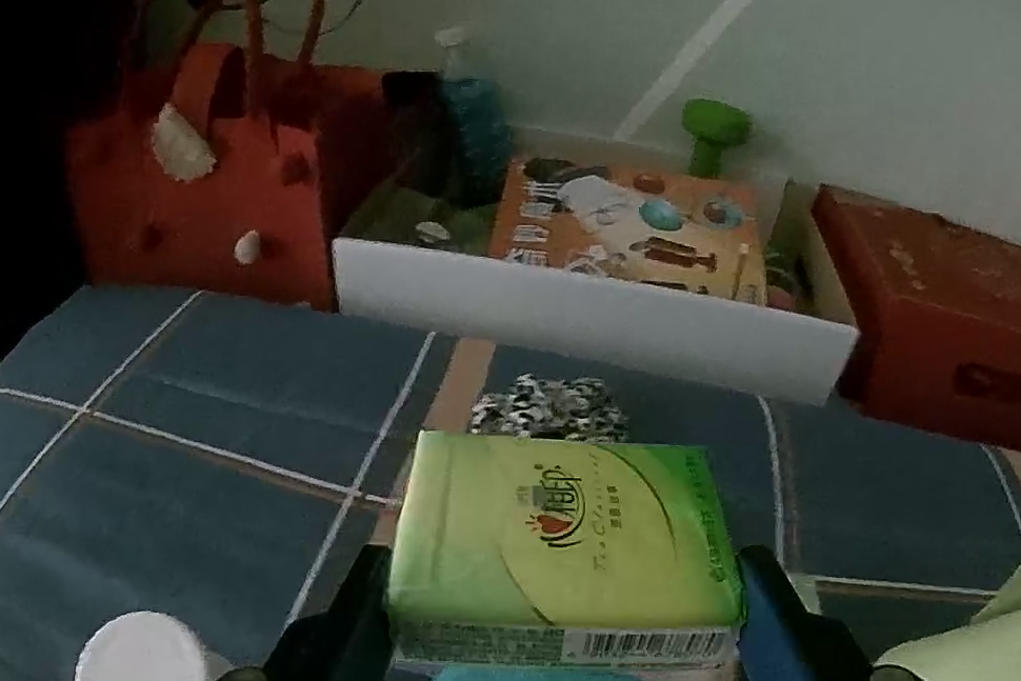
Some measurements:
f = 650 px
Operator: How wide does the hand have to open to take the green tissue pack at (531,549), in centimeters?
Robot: roughly 6.2 cm
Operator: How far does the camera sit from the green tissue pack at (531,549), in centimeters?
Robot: roughly 11.2 cm
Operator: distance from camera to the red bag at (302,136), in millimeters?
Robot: roughly 420 mm
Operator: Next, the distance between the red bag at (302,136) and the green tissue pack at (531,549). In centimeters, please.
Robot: roughly 41.7 cm
